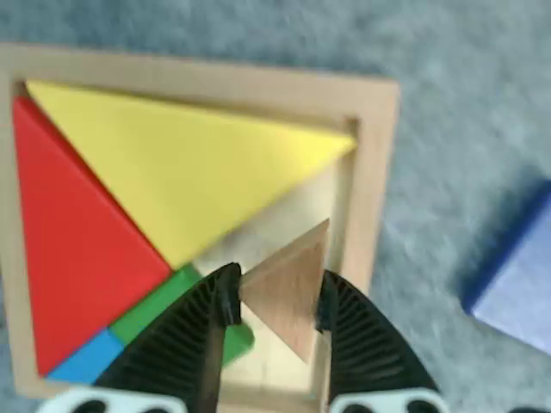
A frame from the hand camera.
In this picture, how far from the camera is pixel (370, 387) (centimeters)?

7.9 centimeters

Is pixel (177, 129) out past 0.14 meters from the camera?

no

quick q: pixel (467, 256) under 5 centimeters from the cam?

no

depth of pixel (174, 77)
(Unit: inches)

4.3 inches

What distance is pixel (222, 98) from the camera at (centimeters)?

10.9 centimeters

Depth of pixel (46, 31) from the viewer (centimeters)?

11.7 centimeters

